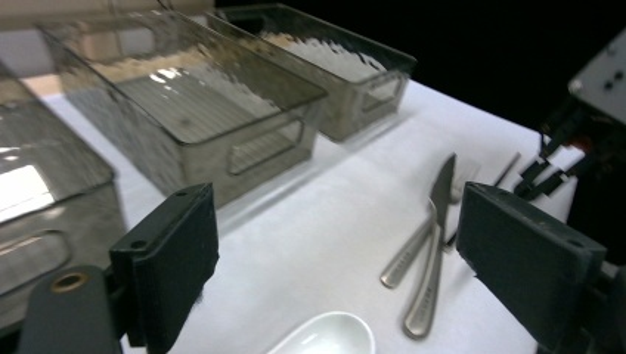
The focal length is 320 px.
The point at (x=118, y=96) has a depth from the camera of 24.6 cm.
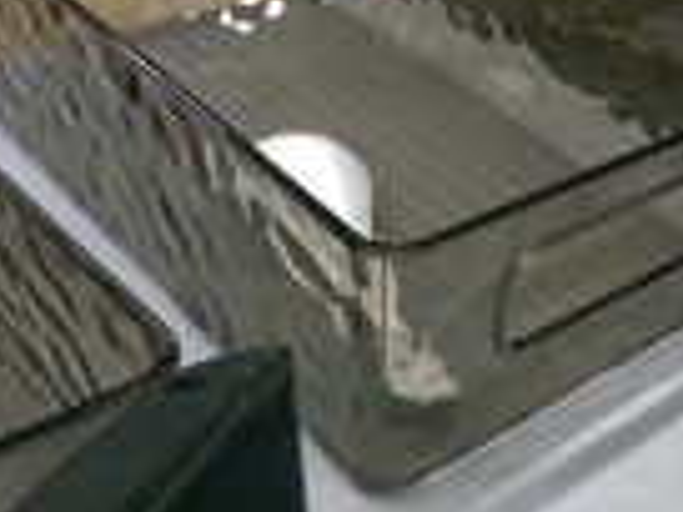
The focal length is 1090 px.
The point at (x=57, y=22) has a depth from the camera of 32.2 cm.
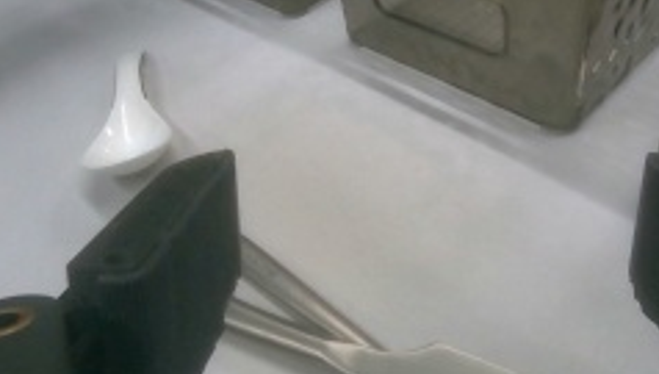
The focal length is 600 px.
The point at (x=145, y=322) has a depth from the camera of 6.9 cm.
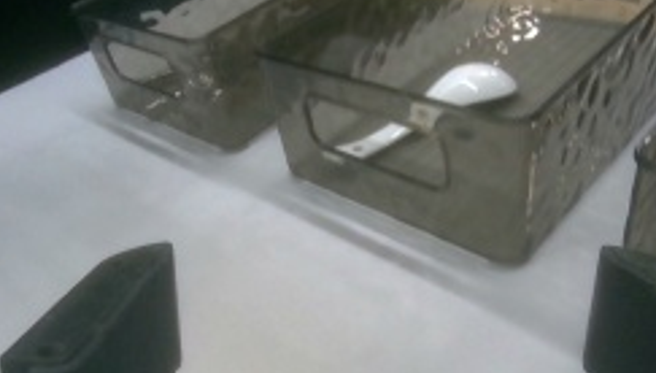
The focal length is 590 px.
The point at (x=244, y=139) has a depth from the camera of 37.7 cm.
